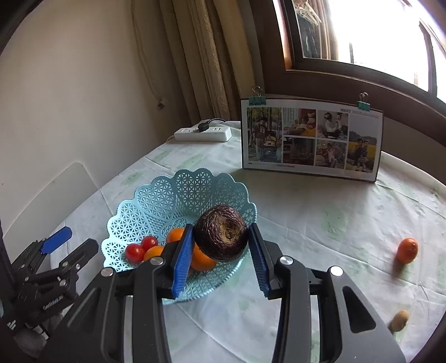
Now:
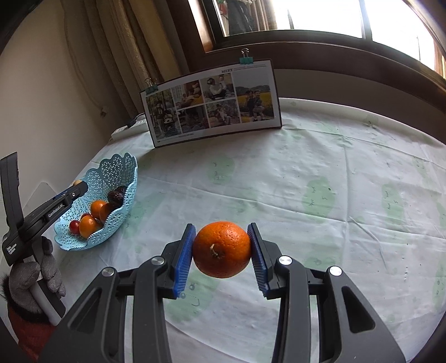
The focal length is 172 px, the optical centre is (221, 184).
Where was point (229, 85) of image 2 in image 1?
[344, 126]
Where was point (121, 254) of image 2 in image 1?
[216, 307]
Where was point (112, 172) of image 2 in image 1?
[191, 188]
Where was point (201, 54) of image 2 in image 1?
[281, 71]
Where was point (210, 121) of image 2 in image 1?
[316, 159]
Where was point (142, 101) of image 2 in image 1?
[241, 110]
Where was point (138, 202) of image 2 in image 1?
hidden
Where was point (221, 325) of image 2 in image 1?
out of view
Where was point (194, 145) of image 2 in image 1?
[295, 180]
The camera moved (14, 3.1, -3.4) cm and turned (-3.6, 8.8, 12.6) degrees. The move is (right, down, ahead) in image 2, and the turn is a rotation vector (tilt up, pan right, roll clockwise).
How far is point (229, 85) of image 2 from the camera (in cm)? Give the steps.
Match in image 1: (344, 126)
Lens distortion: too large to triangulate
Depth ≈ 29.4 cm
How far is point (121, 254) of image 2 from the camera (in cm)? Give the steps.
Match in image 1: (216, 307)
Lens distortion: too large to triangulate
Depth ≈ 20.0 cm
